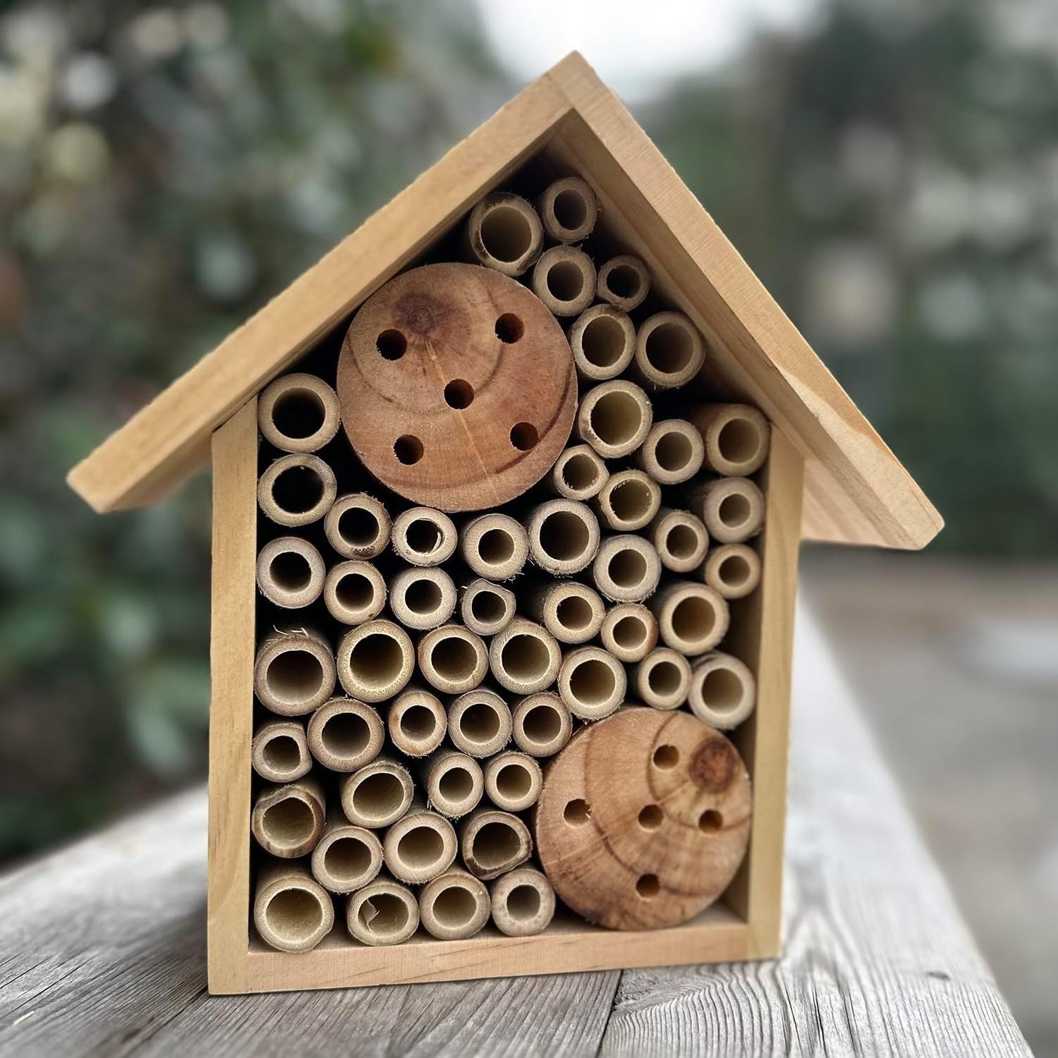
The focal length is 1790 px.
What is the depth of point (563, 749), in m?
0.374
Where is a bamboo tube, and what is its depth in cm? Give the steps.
Pixel: (291, 907)
Endpoints: (271, 860), (310, 950)
Size in pixels = √((310 − 271)² + (950 − 860)²) = 98 px
Physical size ≈ 2.0 cm
Depth = focal length × physical size / size in pixels = 1790 × 2.0 / 98 = 36.5 cm
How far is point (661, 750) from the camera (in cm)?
38.1
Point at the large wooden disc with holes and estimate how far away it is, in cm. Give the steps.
Pixel: (456, 387)
Endpoints: (412, 271), (503, 501)
Size in pixels = √((503 − 412)² + (501 − 271)²) = 247 px
Physical size ≈ 5.0 cm
Depth = focal length × physical size / size in pixels = 1790 × 5.0 / 247 = 36.2 cm
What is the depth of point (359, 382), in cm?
36.1
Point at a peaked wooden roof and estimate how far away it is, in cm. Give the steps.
Pixel: (633, 217)
Endpoints: (99, 446), (791, 325)
Size in pixels = √((791 − 99)² + (446 − 325)²) = 702 px
Physical size ≈ 13.9 cm
Depth = focal length × physical size / size in pixels = 1790 × 13.9 / 702 = 35.4 cm
